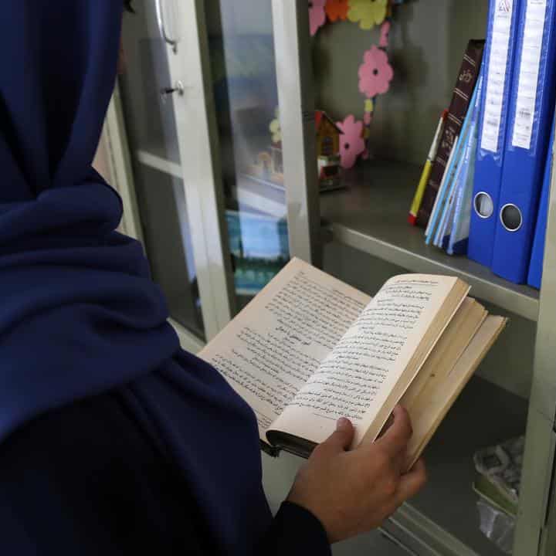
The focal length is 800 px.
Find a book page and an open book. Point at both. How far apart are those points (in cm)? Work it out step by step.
Book page: at (368, 359), depth ~ 72.2 cm
Open book: at (352, 356), depth ~ 73.9 cm
Difference in the image plane ~ 1.4 cm
Depth difference = 73.9 - 72.2 = 1.7 cm
Total distance = sqrt(difference in the image plane**2 + depth difference**2) = sqrt(1.4**2 + 1.7**2) = 2.2 cm
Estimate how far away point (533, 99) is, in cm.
66.3
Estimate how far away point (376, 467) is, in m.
0.63
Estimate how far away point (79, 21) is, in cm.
50.7
